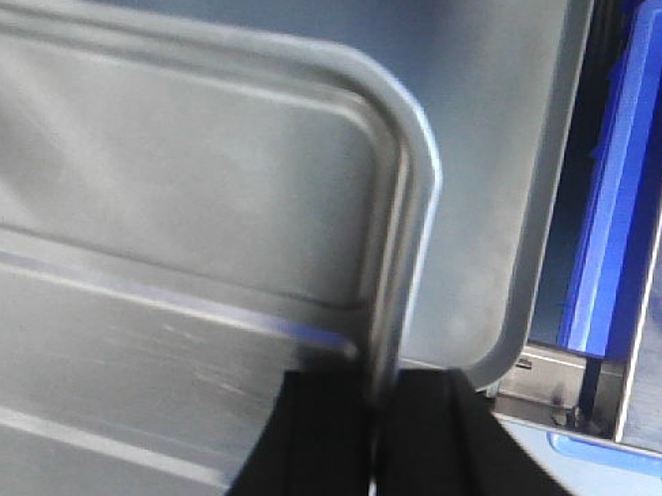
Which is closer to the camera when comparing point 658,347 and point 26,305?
point 26,305

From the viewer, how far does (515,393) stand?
0.321m

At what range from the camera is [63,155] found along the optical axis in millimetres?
135

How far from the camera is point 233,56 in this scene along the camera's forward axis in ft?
0.371

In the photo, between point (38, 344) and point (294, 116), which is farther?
point (38, 344)

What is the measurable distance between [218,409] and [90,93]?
66 mm

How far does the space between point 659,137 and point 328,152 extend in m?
0.242

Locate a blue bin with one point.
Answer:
[624, 175]

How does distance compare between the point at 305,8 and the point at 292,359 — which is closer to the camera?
the point at 292,359

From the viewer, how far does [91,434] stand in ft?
0.490

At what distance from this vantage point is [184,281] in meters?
0.134

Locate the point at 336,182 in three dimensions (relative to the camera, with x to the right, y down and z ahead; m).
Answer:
(0.001, -0.011, 0.118)

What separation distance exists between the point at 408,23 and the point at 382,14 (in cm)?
1.4

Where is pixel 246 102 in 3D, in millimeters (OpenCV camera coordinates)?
(-15, -26, 120)

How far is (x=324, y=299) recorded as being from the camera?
0.125m

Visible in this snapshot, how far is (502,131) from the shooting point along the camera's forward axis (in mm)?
330

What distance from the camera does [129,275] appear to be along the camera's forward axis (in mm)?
137
